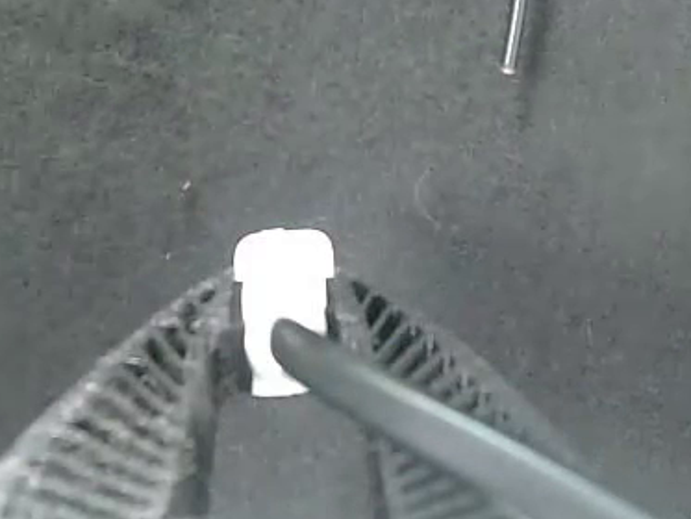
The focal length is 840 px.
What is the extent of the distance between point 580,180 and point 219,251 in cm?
8.1

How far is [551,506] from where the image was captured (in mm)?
83

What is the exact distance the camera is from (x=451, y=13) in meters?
0.186

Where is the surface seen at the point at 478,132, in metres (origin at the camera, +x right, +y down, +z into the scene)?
(0.030, -0.028, 0.185)

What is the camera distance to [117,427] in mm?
98

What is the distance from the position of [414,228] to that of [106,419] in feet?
0.319

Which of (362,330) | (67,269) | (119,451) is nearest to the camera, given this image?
(119,451)

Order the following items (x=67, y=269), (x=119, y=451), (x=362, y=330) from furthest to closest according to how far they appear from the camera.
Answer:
(x=67, y=269), (x=362, y=330), (x=119, y=451)

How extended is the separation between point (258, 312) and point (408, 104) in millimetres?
76

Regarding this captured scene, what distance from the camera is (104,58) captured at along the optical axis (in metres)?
0.181

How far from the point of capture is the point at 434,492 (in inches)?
3.61

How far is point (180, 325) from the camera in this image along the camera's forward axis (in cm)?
11.8

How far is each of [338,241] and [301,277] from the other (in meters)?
0.054

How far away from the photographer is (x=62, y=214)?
179mm

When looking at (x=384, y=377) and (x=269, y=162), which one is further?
(x=269, y=162)

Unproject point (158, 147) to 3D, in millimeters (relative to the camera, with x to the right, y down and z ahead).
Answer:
(-40, -24, 181)

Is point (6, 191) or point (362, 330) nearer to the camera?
point (362, 330)

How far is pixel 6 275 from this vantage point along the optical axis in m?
0.177

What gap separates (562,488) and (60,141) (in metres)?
0.135

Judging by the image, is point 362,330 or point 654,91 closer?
point 362,330

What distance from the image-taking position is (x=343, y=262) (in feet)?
0.594

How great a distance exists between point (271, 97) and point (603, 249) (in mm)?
80

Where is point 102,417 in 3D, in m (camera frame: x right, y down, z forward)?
(-0.028, 0.018, 0.099)
